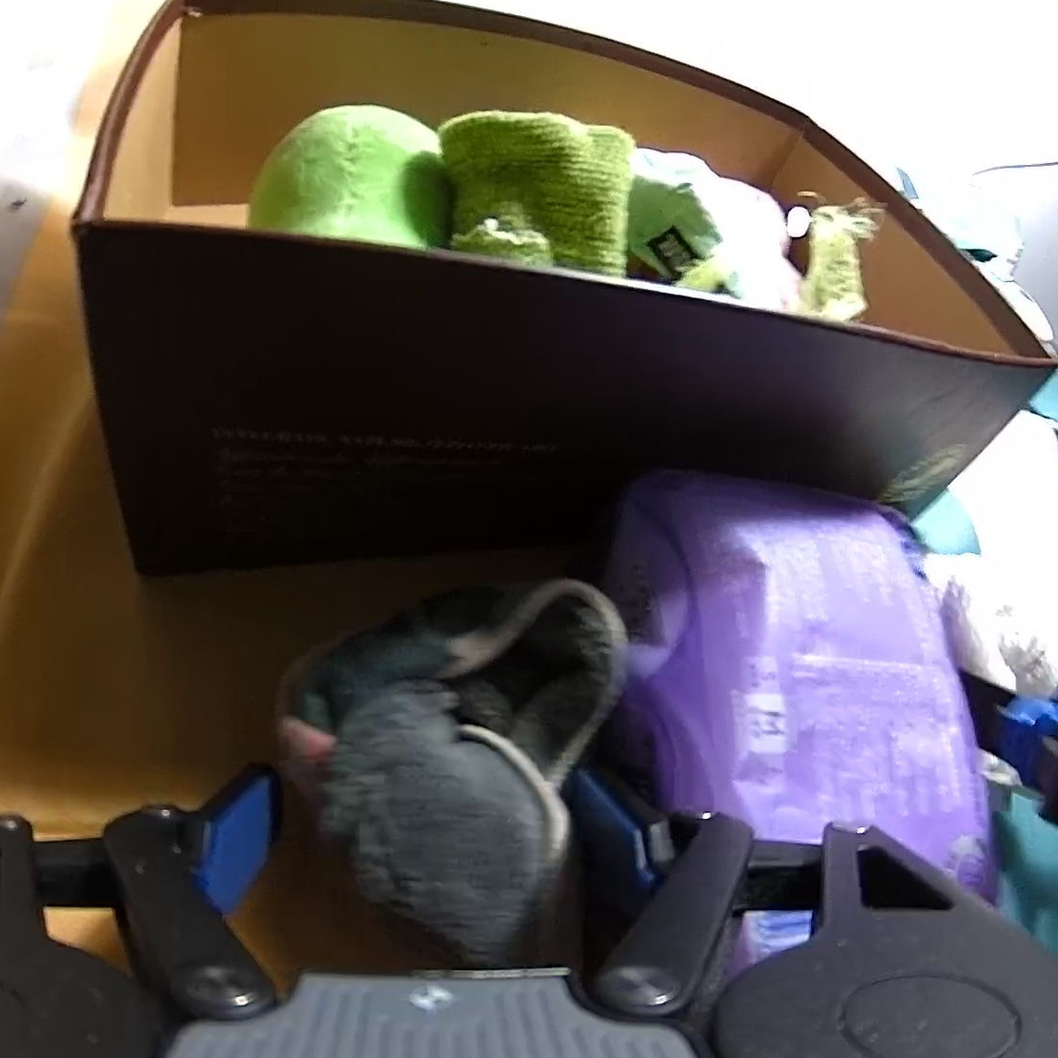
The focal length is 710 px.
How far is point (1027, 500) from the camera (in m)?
0.321
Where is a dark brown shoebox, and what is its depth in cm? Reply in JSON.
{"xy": [510, 430], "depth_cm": 14.7}
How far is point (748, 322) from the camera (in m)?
0.124
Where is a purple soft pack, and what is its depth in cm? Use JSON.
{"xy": [814, 659], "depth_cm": 14.1}
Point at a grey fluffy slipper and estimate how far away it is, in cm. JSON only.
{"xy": [442, 783], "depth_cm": 13.0}
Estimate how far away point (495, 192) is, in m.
0.194
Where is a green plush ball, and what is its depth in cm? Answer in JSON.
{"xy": [338, 177], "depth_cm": 19.3}
